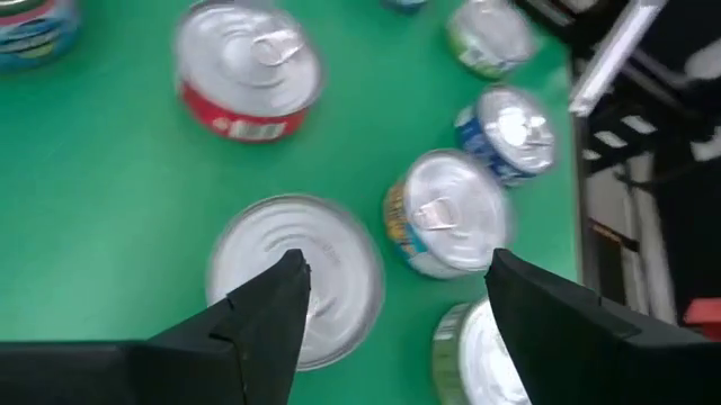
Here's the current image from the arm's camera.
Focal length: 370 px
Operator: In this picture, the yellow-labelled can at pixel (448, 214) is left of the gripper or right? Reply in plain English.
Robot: Right!
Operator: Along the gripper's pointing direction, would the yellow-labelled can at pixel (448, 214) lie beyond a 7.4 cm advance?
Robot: yes
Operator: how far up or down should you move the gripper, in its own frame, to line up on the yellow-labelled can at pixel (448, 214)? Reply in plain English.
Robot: The gripper should go 3.1 cm down.
